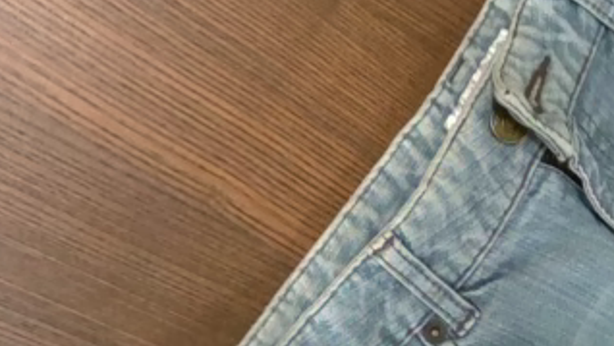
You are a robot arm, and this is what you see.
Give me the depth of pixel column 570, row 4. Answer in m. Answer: 0.251 m
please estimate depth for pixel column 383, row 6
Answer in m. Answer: 0.255 m
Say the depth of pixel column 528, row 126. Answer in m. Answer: 0.241 m
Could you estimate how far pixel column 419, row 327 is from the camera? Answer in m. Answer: 0.242 m
